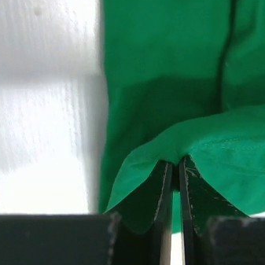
Question: Determine whether point <218, 89> or point <38, 109> is closer to the camera.
Answer: point <38, 109>

Question: Tell which is farther away: point <63, 96> or point <244, 259>.
Answer: point <63, 96>

Question: Distance of point <7, 116> from the lens? Report lengths in inches.
Answer: 7.4 inches

Question: Using depth, how far is point <244, 259> from point <63, 96>? Report lengths in inches.
Answer: 6.9 inches

Question: Is the distance from the camera to point <34, 6> greater than the distance to point <196, 42>?
Answer: no

